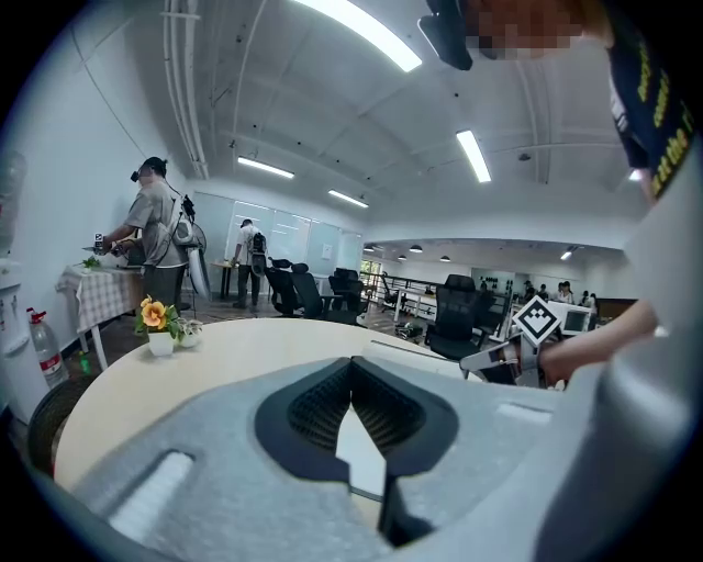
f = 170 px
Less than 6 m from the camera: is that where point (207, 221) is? yes
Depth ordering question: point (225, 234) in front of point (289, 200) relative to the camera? yes
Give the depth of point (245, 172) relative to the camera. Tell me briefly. It's 3.4 m away.
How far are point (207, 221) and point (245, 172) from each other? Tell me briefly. ~1.5 m
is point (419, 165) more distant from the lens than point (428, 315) no
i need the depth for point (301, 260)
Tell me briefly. Approximately 4.7 m.
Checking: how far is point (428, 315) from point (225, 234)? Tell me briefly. 5.6 m or so.
